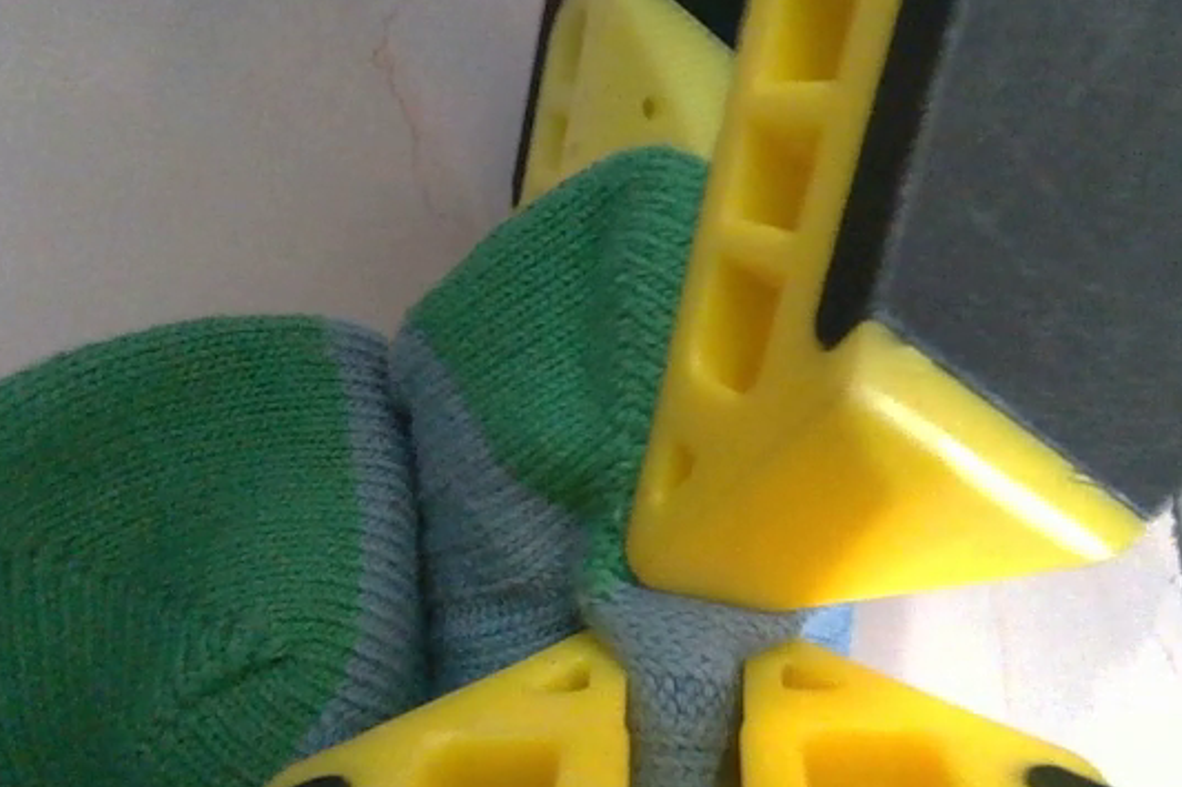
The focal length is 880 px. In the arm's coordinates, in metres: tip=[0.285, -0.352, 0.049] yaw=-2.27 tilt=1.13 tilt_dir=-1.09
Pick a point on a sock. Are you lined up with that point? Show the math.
Sock: pixel (191, 515)
Spot straight below the gripper: (687, 682)
Error right in the image ≈ -0.048 m
Error up in the image ≈ 0.016 m
Image right, in the arm's axes = (cos(yaw), sin(yaw)) = (cos(-2.27), sin(-2.27)) = (-0.644, -0.765)
Image up, in the arm's axes = (-sin(yaw), cos(yaw)) = (0.765, -0.644)
Move = error right * image right + error up * image up = -0.048 * (-0.644, -0.765) + 0.016 * (0.765, -0.644) = (0.043, 0.026) m
New position = tip + move = (0.285, -0.352) + (0.043, 0.026) = (0.328, -0.326) m
Distance to move = sqrt(0.043^2 + 0.026^2) = 0.050 m
Lined up (within 0.02 m)? 0.050 >= 0.02, so no
